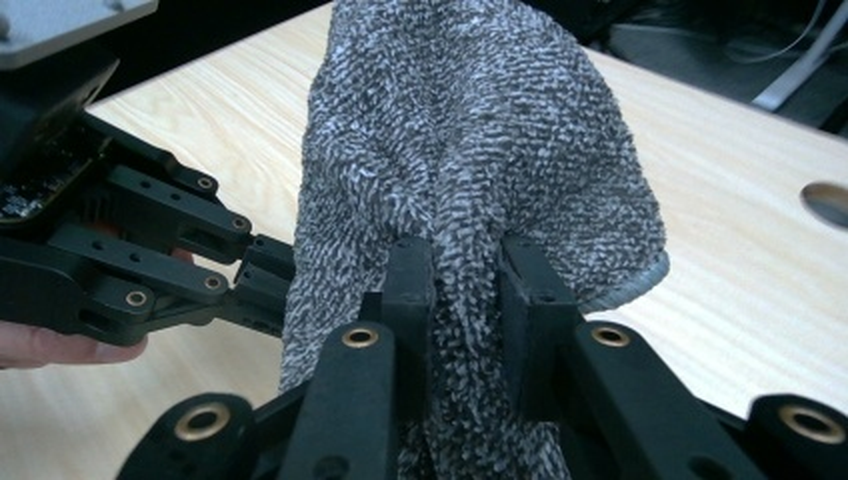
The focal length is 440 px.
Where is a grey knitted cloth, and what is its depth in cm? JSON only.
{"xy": [471, 131], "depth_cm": 10.1}
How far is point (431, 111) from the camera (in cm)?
11.6
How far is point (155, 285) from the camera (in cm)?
14.3
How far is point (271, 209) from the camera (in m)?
0.320
